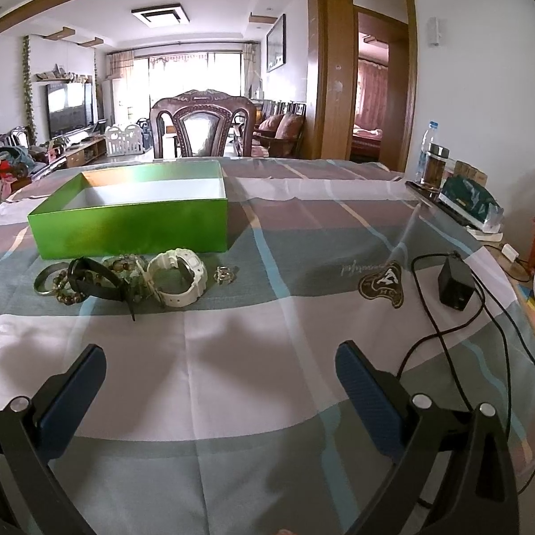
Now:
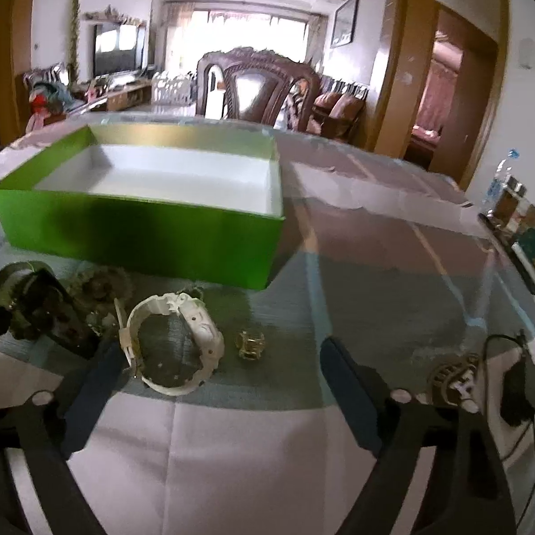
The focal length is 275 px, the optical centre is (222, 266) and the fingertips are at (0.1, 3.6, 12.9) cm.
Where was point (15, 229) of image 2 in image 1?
[49, 242]
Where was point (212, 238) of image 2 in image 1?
[187, 222]
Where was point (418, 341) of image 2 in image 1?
[345, 263]
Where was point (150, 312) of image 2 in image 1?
[159, 266]
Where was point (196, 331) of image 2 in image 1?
[188, 260]
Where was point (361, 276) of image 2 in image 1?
[295, 235]
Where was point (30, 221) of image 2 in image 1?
[62, 233]
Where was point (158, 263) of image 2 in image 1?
[156, 245]
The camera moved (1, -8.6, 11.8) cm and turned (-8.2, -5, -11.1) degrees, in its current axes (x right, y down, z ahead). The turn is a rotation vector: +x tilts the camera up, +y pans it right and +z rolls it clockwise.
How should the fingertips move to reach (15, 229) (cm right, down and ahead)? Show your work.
Same point in image 1: (49, 242)
Lens distortion: too large to triangulate
Depth ≈ 21.6 cm
Right of the camera ≈ -20.7 cm
Down from the camera ≈ -3.8 cm
Offset = (right, down, depth) - fingertips = (-20.7, -3.8, 21.6) - (0.1, 3.6, 12.9) = (-20.8, -7.4, 8.7) cm
Between the fingers? no
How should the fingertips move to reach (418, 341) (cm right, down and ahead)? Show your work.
Same point in image 1: (345, 263)
Lens distortion: too large to triangulate
Depth ≈ 20.2 cm
Right of the camera ≈ 18.3 cm
Down from the camera ≈ 6.9 cm
Offset = (right, down, depth) - fingertips = (18.3, 6.9, 20.2) - (0.1, 3.6, 12.9) = (18.2, 3.3, 7.3) cm
Between the fingers? no
